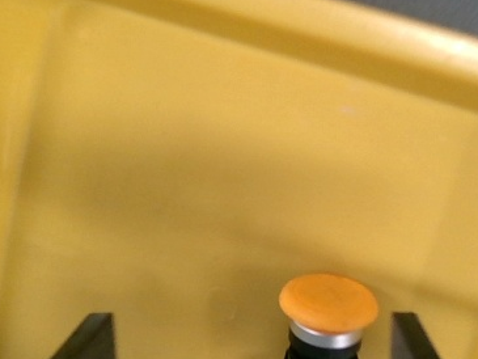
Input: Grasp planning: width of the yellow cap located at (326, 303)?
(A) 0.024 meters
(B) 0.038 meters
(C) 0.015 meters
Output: (B) 0.038 meters
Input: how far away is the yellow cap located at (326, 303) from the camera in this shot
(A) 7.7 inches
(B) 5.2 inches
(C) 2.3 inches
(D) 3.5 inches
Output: (A) 7.7 inches
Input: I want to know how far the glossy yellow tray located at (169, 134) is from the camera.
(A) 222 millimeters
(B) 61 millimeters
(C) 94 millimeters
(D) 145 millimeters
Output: (A) 222 millimeters
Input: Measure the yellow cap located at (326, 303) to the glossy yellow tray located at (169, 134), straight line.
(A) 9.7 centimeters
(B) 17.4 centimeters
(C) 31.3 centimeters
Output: (A) 9.7 centimeters
